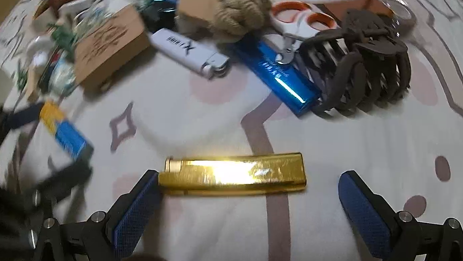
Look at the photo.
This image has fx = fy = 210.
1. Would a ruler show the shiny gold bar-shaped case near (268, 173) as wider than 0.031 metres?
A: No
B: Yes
A
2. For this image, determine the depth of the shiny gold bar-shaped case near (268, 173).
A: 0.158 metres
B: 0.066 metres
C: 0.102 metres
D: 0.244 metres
C
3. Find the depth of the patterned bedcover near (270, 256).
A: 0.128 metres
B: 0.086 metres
B
